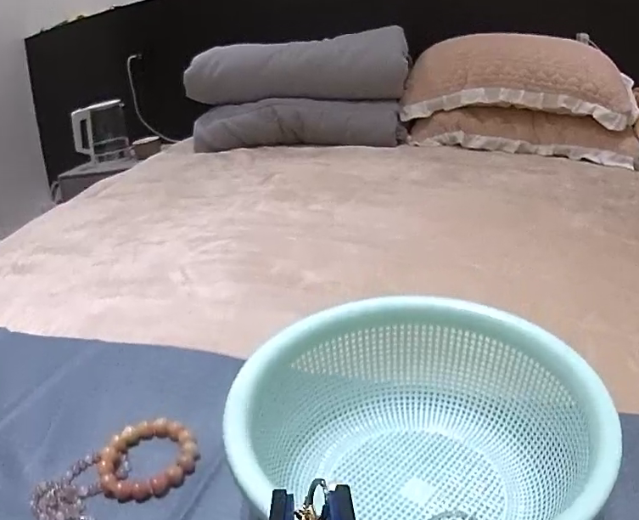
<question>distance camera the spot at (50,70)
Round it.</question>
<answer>200cm</answer>
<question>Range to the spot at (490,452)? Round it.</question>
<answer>31cm</answer>
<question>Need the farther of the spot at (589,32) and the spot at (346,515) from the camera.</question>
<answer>the spot at (589,32)</answer>
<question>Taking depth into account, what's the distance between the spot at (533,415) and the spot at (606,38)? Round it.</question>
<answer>165cm</answer>
